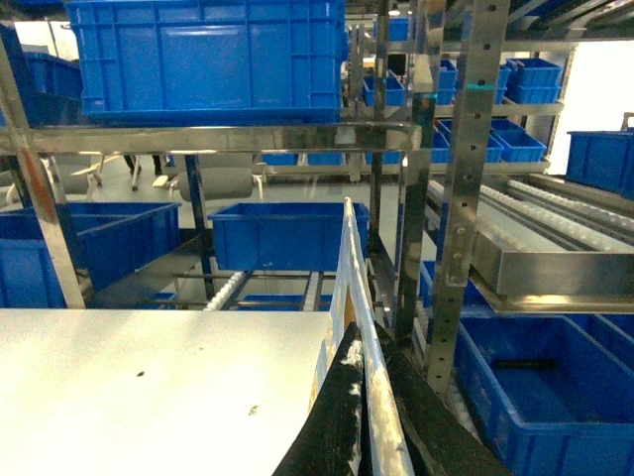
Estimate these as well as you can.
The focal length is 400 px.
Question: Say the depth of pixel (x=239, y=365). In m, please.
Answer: 0.630

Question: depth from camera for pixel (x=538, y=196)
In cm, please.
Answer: 115.4

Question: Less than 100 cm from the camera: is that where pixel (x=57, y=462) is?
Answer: Yes

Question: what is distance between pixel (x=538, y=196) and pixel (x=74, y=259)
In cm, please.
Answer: 117.0

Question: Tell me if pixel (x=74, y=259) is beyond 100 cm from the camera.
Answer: No

